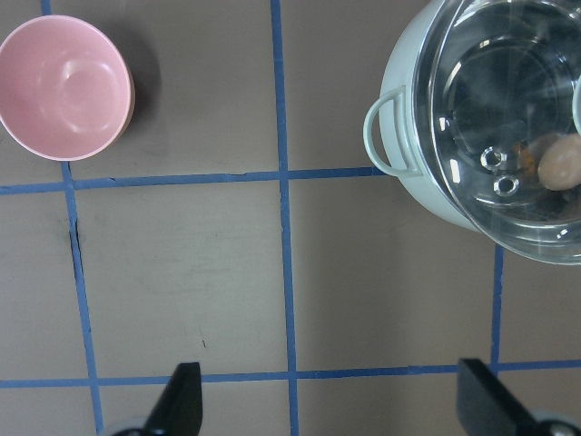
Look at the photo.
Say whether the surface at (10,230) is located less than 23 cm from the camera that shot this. No
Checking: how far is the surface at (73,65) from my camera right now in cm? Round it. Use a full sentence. The distance from the camera to the surface at (73,65) comes out to 43 cm.
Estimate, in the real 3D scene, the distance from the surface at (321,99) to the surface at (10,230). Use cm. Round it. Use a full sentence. Taking depth into account, the surface at (321,99) and the surface at (10,230) are 38 cm apart.
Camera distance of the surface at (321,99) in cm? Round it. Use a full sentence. The camera depth at the surface at (321,99) is 45 cm.
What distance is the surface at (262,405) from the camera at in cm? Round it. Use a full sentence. The surface at (262,405) appears at a camera distance of 50 cm.
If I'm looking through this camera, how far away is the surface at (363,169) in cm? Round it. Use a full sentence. The estimated depth of the surface at (363,169) from the camera is 46 cm.
